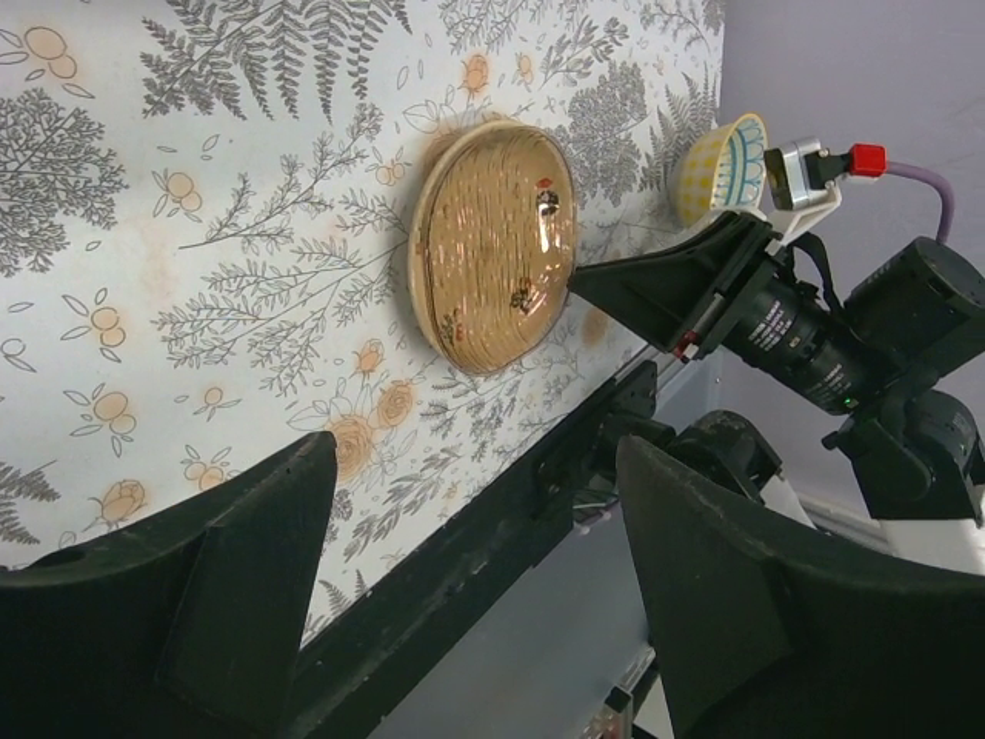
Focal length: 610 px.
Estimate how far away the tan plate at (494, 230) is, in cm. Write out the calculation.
Real size: about 15.1 cm
Edge pixels: (493, 120), (493, 371)
Size in the image = 371 - 120 = 251 px
Distance = focal length * real size / size in the image = 610 * 15.1 / 251 = 36.7 cm
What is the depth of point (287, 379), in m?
0.305
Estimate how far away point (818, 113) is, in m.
0.573
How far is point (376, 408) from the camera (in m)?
0.357
